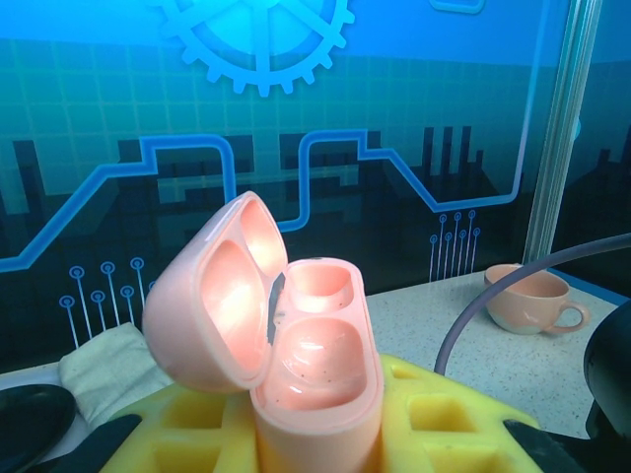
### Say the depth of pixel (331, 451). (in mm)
roughly 53 mm

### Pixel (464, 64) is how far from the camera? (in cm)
roughly 65.9 cm

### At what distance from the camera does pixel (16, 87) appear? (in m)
roughly 0.428 m

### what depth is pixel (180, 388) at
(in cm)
roughly 6.9 cm

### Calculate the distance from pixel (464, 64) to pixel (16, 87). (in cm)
roughly 65.2 cm

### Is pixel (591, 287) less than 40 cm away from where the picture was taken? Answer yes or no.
no

